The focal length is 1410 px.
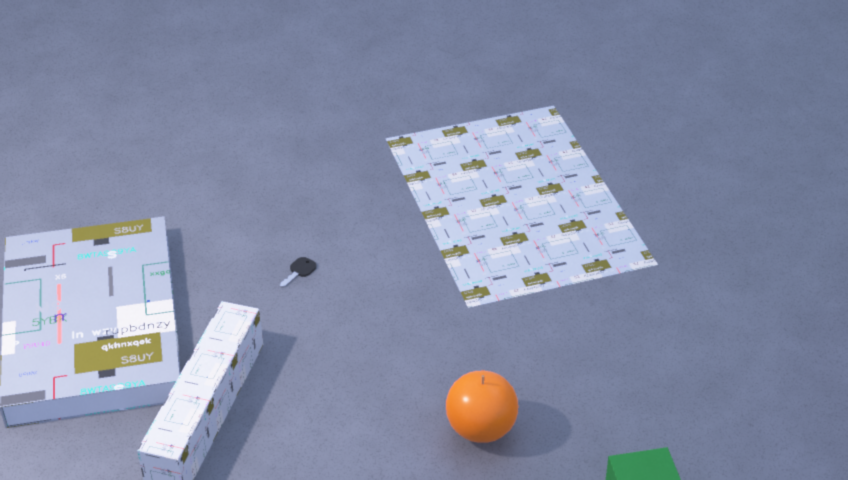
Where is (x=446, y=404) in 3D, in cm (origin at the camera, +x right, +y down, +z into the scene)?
(2.0, 15.0, 128.6)

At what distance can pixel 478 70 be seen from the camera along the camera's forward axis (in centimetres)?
174.8

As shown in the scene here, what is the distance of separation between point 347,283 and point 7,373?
13.73 inches

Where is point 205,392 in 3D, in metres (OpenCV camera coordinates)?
(-0.198, 0.138, 1.278)

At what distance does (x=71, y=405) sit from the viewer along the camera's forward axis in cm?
131.5

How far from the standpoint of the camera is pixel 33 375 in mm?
1324

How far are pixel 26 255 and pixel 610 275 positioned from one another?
60.3cm

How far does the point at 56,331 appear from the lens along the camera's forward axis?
1.368 m

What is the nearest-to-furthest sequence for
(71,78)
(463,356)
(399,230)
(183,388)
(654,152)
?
(183,388), (463,356), (399,230), (654,152), (71,78)

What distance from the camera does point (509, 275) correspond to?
4.812 ft

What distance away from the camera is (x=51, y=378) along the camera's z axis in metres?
1.321

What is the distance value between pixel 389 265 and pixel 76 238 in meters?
0.327

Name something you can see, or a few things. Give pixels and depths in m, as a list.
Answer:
- key [300, 269]: 1.471 m

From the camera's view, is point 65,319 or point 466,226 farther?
point 466,226

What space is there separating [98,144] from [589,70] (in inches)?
23.64

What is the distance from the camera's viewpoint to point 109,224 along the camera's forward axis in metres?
1.487

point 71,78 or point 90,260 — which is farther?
point 71,78

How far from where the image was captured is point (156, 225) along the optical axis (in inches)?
58.48
